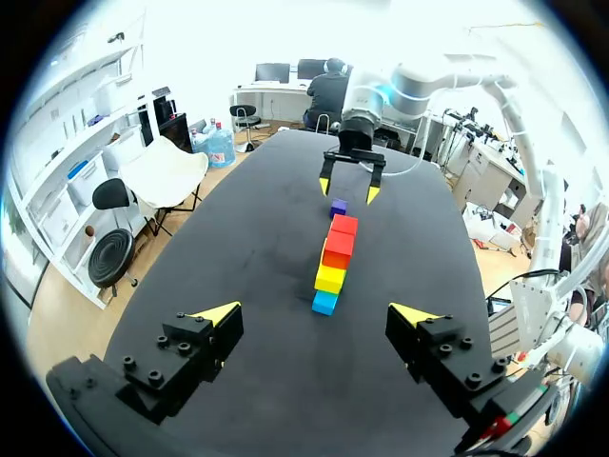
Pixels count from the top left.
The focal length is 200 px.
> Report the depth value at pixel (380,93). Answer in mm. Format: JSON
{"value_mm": 368}
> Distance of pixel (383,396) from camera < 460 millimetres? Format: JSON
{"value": true}
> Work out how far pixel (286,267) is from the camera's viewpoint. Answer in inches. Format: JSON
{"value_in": 13.1}
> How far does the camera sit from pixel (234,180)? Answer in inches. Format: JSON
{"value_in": 19.2}
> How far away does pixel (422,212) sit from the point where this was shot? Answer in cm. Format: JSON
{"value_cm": 47.1}
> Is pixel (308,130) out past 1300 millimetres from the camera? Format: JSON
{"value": true}
